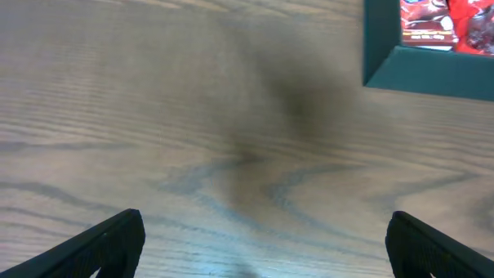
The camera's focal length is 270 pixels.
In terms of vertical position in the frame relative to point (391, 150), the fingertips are further down.
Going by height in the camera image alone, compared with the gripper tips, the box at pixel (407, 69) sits higher.
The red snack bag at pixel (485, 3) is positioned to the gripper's right.
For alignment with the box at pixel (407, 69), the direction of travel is right.
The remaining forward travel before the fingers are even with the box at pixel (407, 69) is 19cm.
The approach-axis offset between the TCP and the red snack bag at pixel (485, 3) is 25cm.
